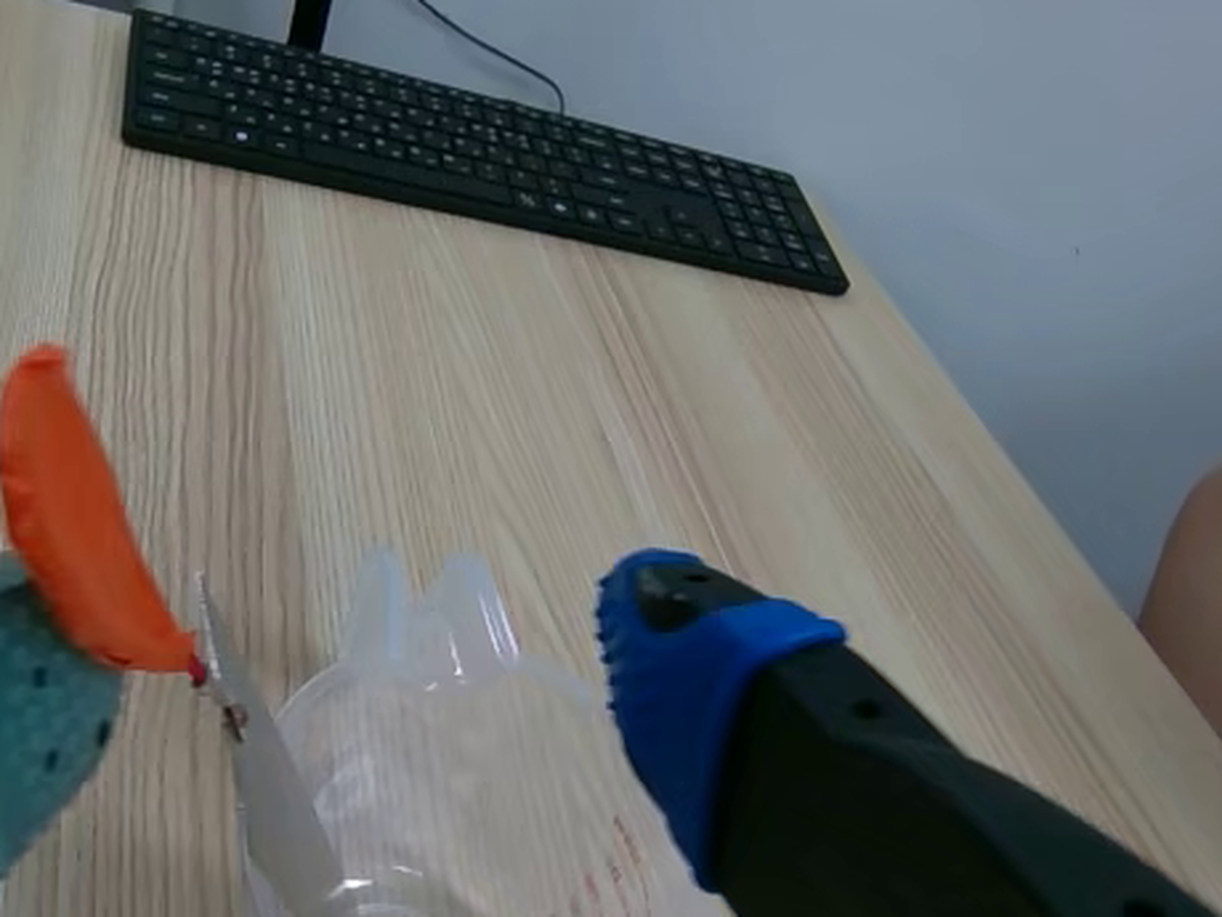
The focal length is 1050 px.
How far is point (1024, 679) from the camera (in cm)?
42.6
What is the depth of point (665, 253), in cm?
57.3
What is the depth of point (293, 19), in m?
0.640
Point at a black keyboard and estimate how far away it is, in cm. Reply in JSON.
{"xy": [216, 97], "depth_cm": 50.9}
